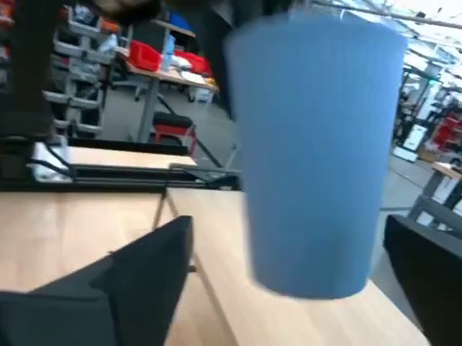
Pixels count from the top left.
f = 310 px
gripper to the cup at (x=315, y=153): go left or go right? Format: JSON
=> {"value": "right"}
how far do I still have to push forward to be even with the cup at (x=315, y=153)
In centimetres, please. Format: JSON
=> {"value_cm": 2.1}
